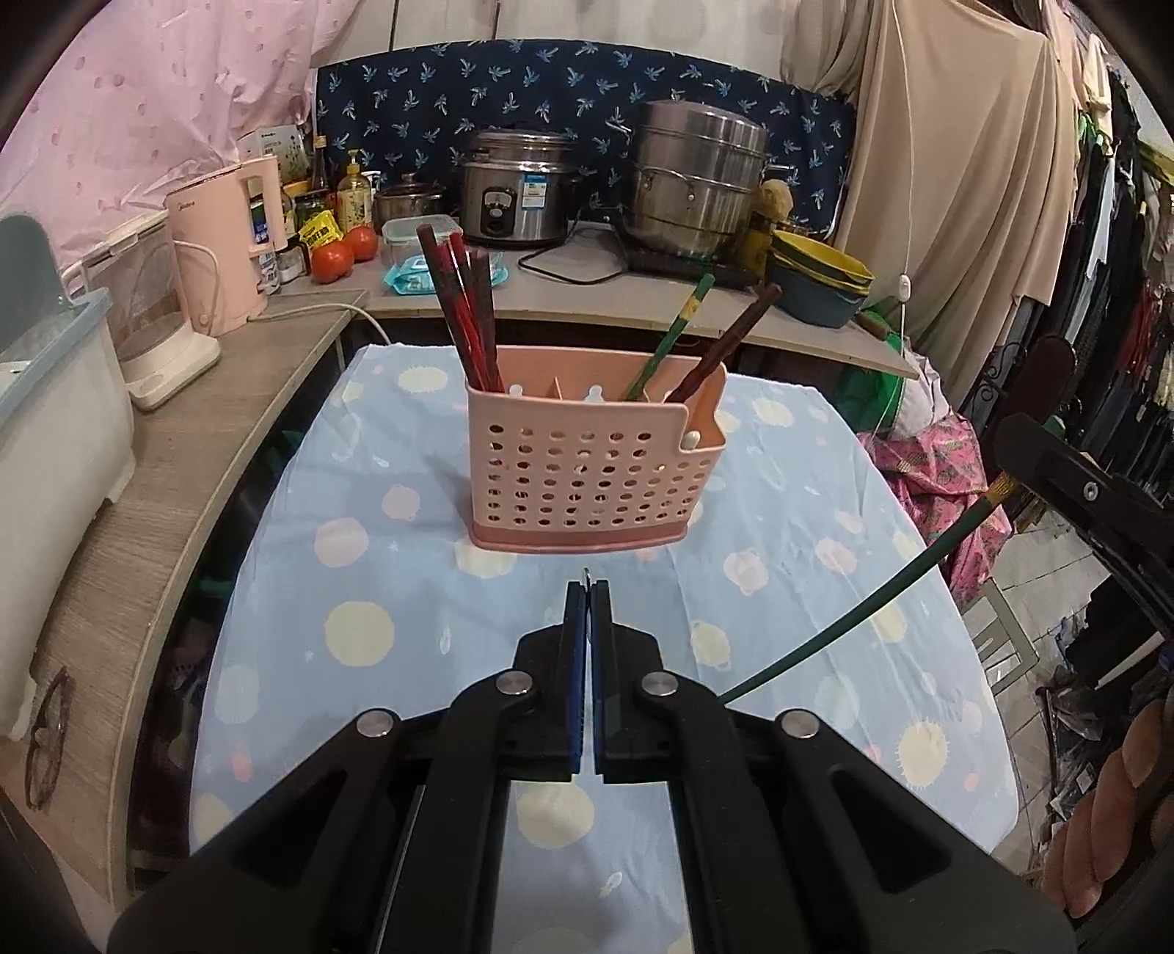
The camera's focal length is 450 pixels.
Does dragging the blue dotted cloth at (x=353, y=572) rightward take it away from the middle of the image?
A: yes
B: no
B
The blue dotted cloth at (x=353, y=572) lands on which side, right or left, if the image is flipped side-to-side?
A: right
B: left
A
